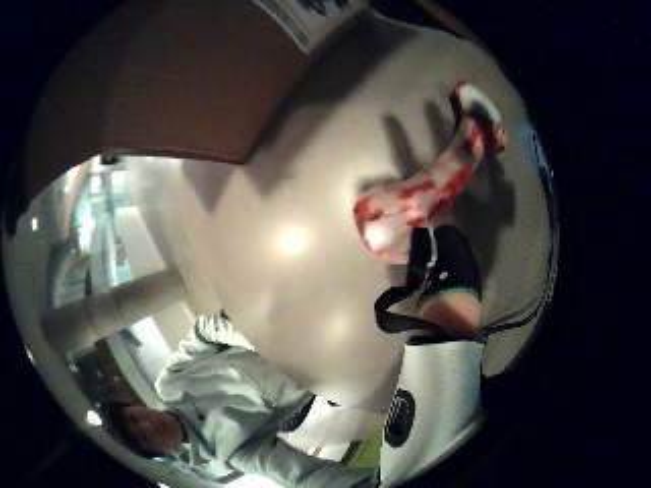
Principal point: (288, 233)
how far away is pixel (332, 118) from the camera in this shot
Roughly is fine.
Its depth is about 13 centimeters.

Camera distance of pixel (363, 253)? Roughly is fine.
Its depth is about 14 centimeters.

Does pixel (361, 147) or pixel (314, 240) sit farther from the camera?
That's pixel (314, 240).

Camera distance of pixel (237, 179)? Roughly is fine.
I'd estimate 21 centimeters.

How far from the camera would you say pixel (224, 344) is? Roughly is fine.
Estimated at 50 centimeters.

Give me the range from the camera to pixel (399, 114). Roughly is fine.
Its depth is about 10 centimeters.

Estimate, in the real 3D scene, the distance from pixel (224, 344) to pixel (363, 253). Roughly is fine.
Roughly 63 centimeters in a straight line.

